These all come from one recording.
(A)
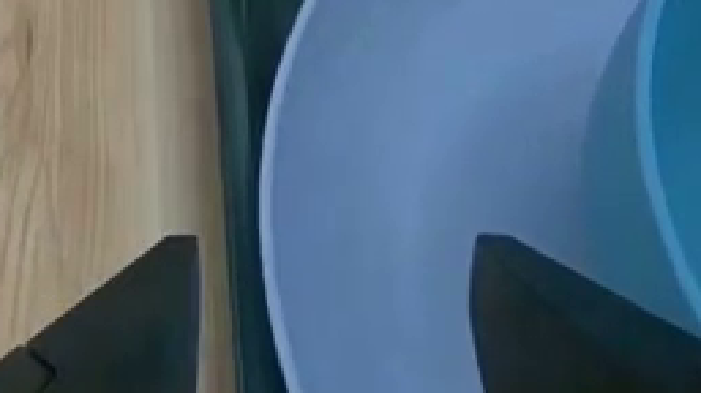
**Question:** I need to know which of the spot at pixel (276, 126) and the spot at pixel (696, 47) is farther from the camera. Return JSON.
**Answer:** {"answer": "spot at pixel (696, 47)"}

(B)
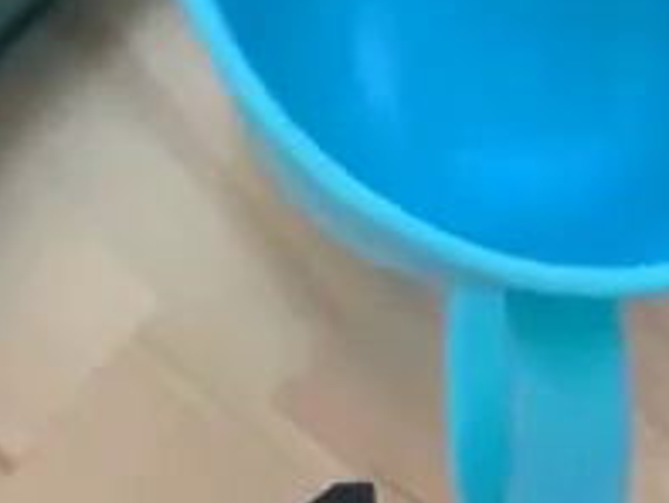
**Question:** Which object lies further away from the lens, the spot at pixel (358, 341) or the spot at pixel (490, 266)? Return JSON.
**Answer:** {"answer": "spot at pixel (358, 341)"}

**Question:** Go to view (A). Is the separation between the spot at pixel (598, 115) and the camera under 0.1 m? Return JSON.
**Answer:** {"answer": false}

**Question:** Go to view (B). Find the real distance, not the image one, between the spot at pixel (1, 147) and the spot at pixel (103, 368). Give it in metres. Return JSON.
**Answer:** {"answer_m": 0.040}

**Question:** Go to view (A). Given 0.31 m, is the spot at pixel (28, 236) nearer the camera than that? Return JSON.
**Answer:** {"answer": true}

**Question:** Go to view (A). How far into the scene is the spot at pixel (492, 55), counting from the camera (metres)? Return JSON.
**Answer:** {"answer_m": 0.239}

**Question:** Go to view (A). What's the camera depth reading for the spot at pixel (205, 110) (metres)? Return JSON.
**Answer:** {"answer_m": 0.228}

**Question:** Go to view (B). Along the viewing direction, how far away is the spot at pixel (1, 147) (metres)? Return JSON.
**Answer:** {"answer_m": 0.192}

